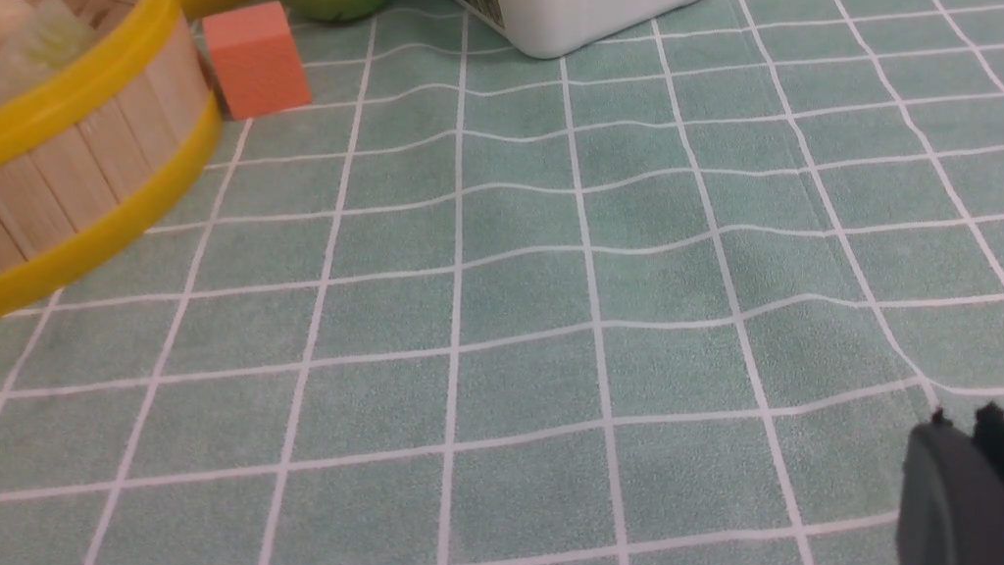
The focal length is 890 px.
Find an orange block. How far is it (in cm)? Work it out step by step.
Pixel: (252, 47)
Endpoints: (243, 7), (269, 113)
Apparent size = sqrt((269 - 243)^2 + (113 - 7)^2) = 109 px
Physical size: about 4.8 cm
Distance = focal length * physical size / apparent size = 890 * 4.8 / 109 = 39.2 cm
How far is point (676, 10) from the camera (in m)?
0.456
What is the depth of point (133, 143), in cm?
33.4
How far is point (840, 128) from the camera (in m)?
0.373
